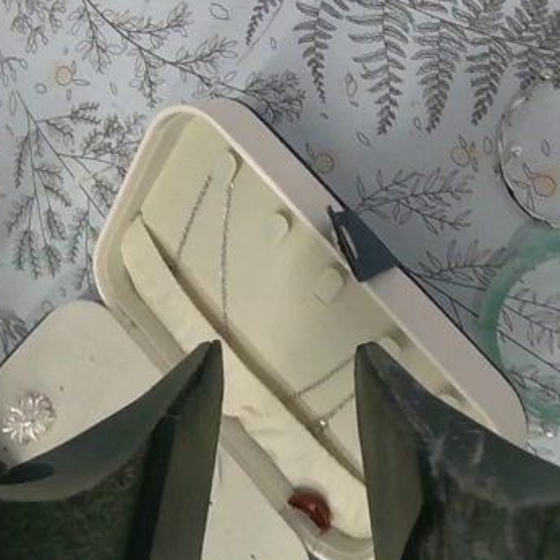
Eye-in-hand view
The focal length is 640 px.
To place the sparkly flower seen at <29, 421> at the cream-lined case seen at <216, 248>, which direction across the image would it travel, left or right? right
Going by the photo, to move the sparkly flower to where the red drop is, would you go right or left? right
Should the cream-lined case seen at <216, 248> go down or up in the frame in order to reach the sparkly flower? down
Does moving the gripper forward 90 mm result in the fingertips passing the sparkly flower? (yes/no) yes
